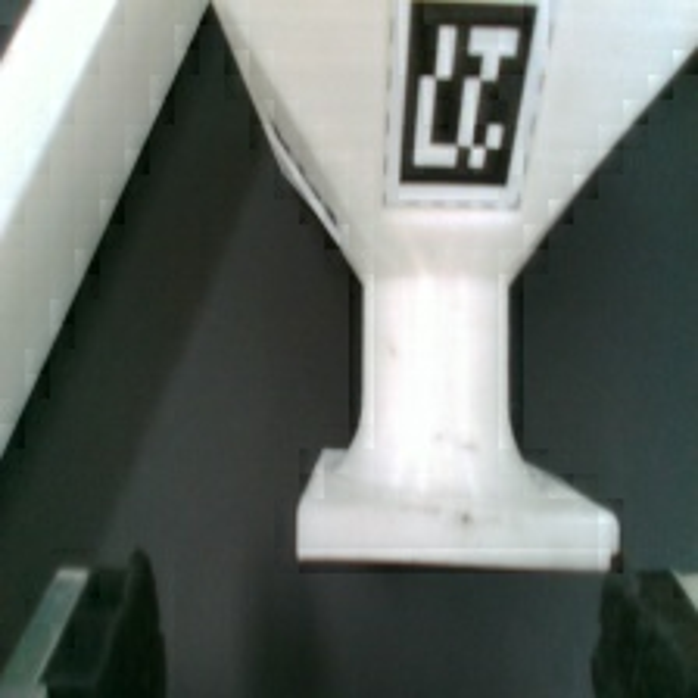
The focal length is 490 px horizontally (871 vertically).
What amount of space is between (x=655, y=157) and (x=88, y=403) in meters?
0.18

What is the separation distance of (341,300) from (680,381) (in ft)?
0.33

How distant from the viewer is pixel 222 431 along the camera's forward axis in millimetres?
142

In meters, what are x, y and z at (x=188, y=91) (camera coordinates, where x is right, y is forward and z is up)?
(-0.054, 0.161, 0.046)

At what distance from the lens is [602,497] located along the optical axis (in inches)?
5.45

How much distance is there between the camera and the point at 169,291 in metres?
0.15

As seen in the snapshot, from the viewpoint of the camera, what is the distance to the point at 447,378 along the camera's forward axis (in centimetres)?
10.1

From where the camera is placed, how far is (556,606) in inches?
5.26

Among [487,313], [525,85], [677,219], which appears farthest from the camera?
[677,219]

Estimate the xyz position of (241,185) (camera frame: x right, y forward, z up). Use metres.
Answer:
(-0.035, 0.155, 0.028)

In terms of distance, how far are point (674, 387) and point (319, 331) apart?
0.10 metres

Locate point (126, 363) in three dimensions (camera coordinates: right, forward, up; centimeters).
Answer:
(-6.7, 14.6, -0.3)

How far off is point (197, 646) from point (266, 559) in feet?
0.07

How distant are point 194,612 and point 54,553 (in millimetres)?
41

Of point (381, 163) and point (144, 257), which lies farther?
point (144, 257)

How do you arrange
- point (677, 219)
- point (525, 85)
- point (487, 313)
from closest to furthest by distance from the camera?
point (525, 85) → point (487, 313) → point (677, 219)

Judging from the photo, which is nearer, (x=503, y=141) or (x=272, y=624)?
(x=503, y=141)

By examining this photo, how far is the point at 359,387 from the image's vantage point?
14.4cm

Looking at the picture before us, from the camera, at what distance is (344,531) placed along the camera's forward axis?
8.5cm

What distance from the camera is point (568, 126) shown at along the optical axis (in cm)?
8.5

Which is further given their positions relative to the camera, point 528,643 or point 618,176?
point 618,176

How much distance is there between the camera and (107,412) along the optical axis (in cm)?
14.4

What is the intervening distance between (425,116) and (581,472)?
0.283ft
